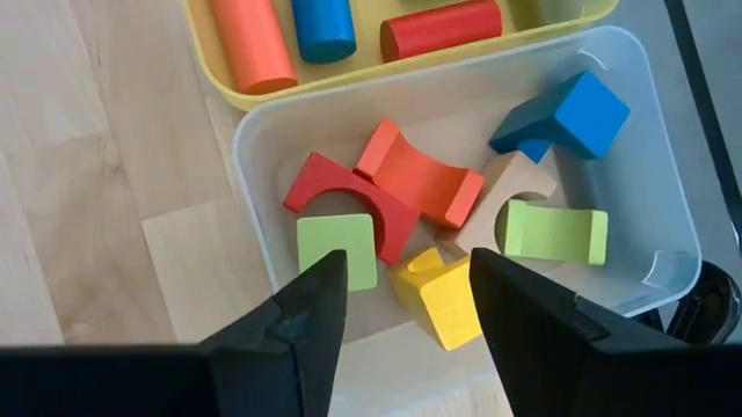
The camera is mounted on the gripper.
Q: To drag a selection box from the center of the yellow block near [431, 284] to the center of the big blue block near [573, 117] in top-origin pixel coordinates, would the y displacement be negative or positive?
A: Negative.
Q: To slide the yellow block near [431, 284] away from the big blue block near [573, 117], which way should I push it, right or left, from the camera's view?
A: Left.
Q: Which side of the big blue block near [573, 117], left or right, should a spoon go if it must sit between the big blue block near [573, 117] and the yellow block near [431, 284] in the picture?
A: Left.
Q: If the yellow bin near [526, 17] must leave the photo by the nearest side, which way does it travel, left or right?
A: Right.
